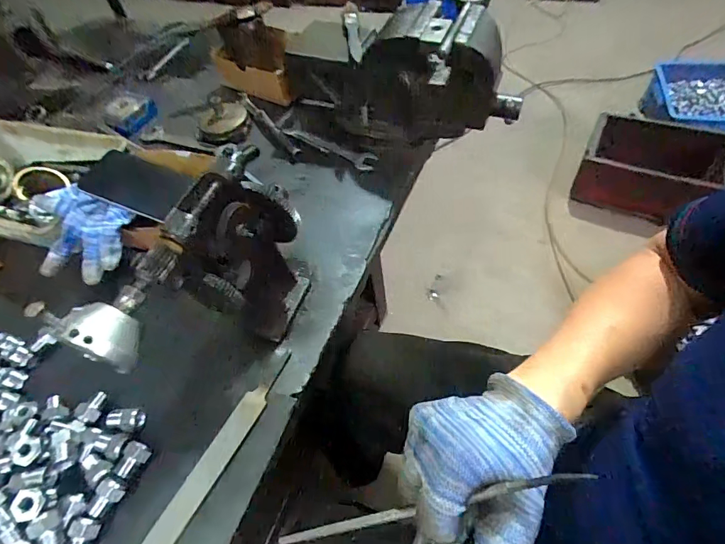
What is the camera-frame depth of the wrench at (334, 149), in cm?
61.1
